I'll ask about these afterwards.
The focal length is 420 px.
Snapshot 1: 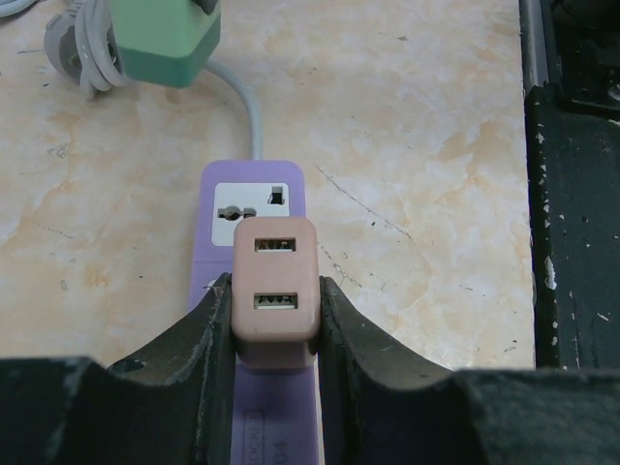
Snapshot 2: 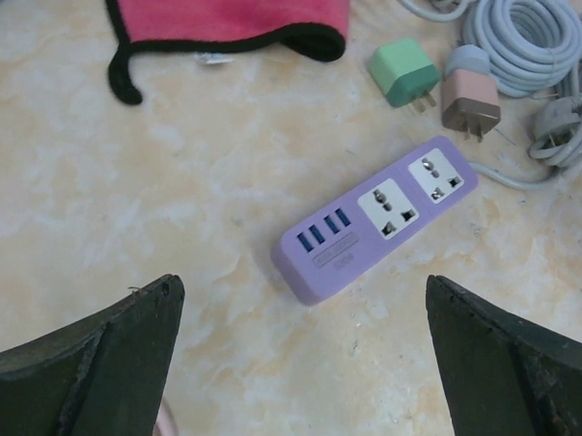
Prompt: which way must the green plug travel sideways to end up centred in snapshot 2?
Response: left

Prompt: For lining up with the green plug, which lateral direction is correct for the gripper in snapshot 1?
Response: left

